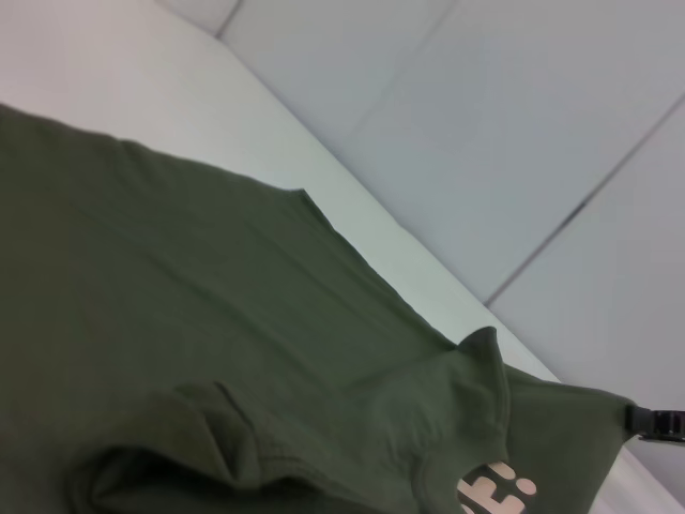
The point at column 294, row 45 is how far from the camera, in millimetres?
Roughly 1226 mm.
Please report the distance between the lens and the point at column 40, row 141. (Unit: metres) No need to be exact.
Roughly 0.42 m.
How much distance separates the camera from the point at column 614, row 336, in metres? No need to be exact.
Roughly 0.90 m.
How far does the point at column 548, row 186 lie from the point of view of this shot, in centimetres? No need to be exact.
Roughly 96 cm.
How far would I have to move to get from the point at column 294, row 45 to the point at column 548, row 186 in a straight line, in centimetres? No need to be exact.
Roughly 56 cm.
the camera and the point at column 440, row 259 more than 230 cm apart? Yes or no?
No.
